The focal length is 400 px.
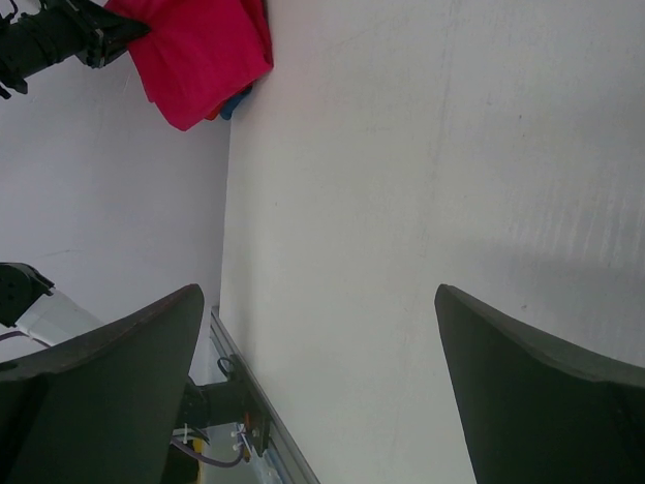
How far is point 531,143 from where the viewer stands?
0.699 feet

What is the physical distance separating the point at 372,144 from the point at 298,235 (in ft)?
0.553

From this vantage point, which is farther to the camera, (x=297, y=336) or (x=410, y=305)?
(x=297, y=336)

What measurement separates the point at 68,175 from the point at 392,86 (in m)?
0.661

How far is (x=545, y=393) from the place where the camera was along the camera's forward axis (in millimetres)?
77

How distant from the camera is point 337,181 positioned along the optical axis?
0.395m

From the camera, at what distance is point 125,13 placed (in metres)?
0.578

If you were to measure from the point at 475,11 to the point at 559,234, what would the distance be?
14.8 cm

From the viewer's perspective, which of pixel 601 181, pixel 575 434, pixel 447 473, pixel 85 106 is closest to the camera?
pixel 575 434

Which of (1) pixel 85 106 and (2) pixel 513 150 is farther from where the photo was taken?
(1) pixel 85 106

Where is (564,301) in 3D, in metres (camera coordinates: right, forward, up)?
(0.118, 0.195, -0.029)

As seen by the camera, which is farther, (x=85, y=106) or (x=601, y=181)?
(x=85, y=106)

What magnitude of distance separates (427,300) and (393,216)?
7.3 cm

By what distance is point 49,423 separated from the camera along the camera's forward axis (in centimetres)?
6.6

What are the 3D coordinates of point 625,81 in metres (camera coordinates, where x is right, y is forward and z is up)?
(0.131, 0.175, 0.070)

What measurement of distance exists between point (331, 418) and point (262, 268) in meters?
0.257

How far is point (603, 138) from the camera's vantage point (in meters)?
0.182

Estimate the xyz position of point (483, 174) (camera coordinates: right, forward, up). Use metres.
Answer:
(0.096, 0.240, 0.040)

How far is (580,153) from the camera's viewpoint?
0.625 feet

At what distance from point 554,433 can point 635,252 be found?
0.440 ft

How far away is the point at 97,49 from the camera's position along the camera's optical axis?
0.550 metres

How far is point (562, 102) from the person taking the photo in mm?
199

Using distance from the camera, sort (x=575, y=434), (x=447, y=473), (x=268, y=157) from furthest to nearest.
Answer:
(x=268, y=157)
(x=447, y=473)
(x=575, y=434)
